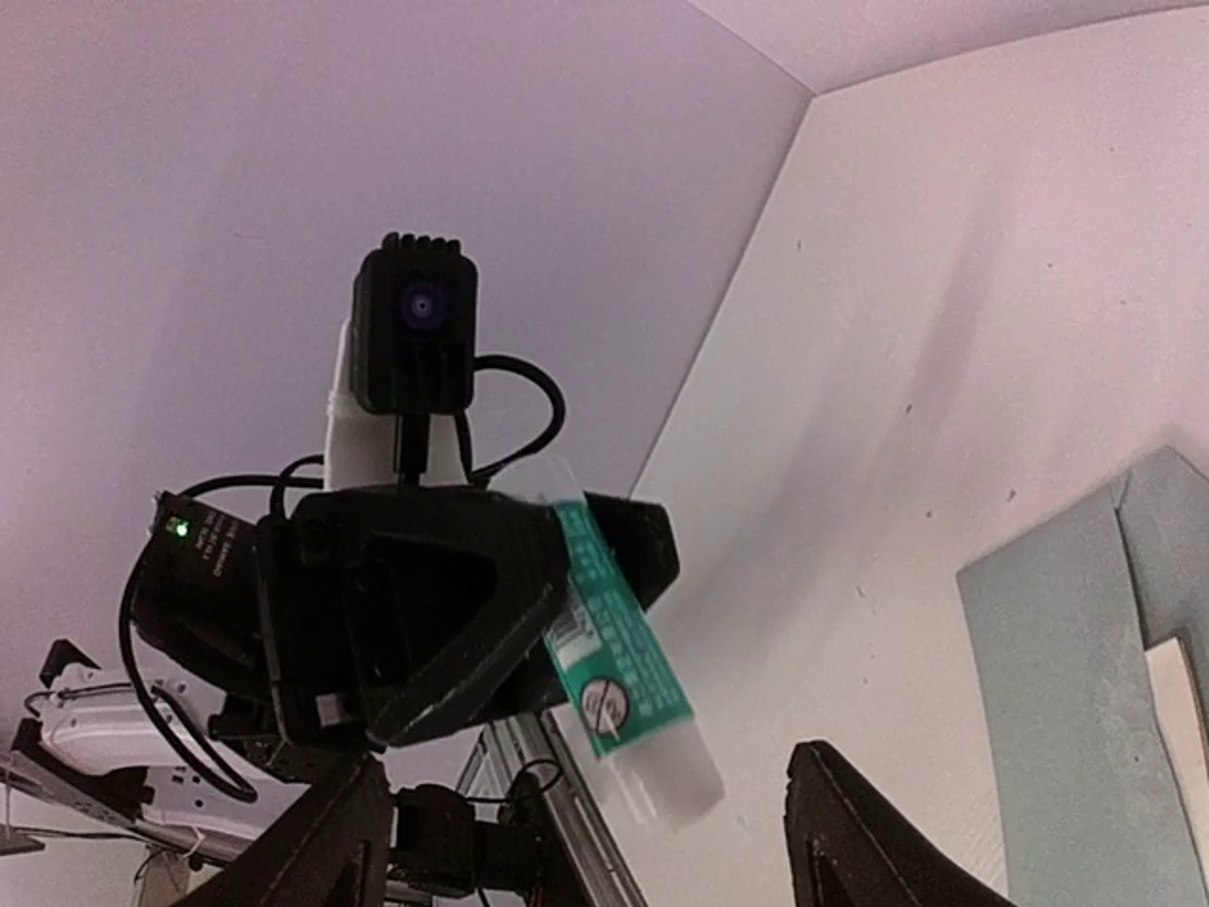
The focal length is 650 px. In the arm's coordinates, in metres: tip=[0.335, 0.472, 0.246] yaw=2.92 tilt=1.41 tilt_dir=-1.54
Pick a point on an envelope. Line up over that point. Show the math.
Envelope: at (1068, 662)
Where the gripper would land: (649, 795)
Gap right in the image ≈ 0.013 m
Gap up in the image ≈ 0.065 m
Image right, in the arm's axes = (cos(yaw), sin(yaw)) = (cos(2.92), sin(2.92)) = (-0.976, 0.220)
Image up, in the arm's axes = (-sin(yaw), cos(yaw)) = (-0.220, -0.976)
Move = gap right · image right + gap up · image up = 0.013 · (-0.976, 0.220) + 0.065 · (-0.220, -0.976) = (-0.027, -0.061) m
New position = tip + move = (0.335, 0.472) + (-0.027, -0.061) = (0.308, 0.411) m
Length of the move = √((-0.027)² + (-0.061)²) = 0.067 m
Lined up already (within 0.02 m)? 0.067 ≥ 0.02, so no
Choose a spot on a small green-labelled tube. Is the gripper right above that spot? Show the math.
Small green-labelled tube: at (620, 652)
Where the gripper would land: (649, 795)
Gap right in the image ≈ 0.005 m, ignoring height (the point only appears left of the landing spot because of the viewpoint)
Gap up in the image ≈ 0.024 m
Image right, in the arm's axes = (cos(yaw), sin(yaw)) = (cos(2.92), sin(2.92)) = (-0.976, 0.220)
Image up, in the arm's axes = (-sin(yaw), cos(yaw)) = (-0.220, -0.976)
Move = gap right · image right + gap up · image up = 0.005 · (-0.976, 0.220) + 0.024 · (-0.220, -0.976) = (-0.010, -0.022) m
New position = tip + move = (0.335, 0.472) + (-0.010, -0.022) = (0.325, 0.450) m
Length of the move = √((-0.010)² + (-0.022)²) = 0.024 m
Lined up (within 0.02 m)? 0.024 ≥ 0.02, so no
